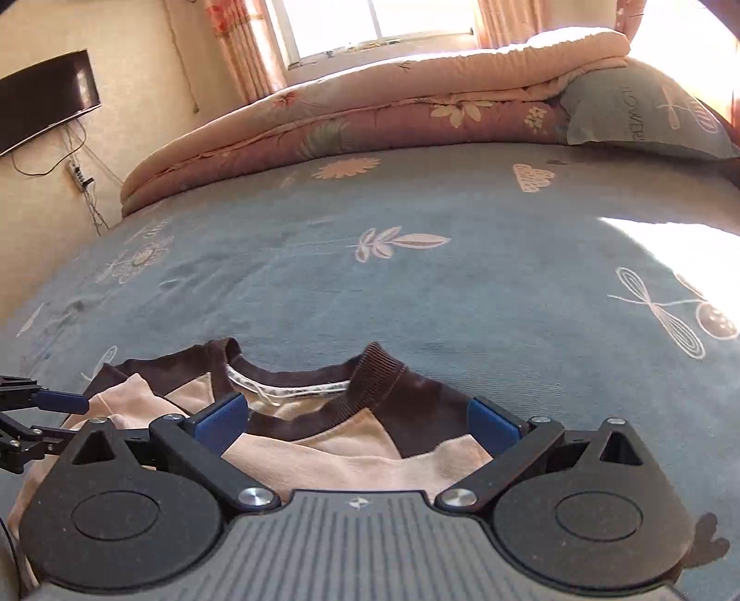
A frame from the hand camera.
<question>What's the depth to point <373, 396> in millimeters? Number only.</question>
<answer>221</answer>
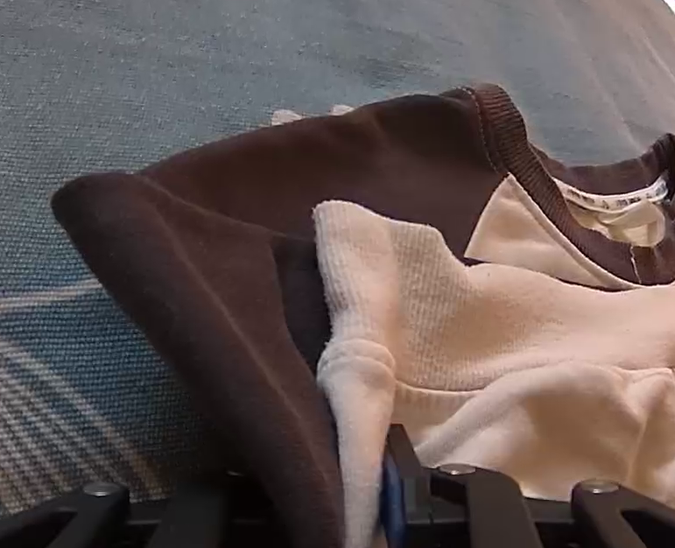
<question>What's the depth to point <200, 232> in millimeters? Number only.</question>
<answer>140</answer>
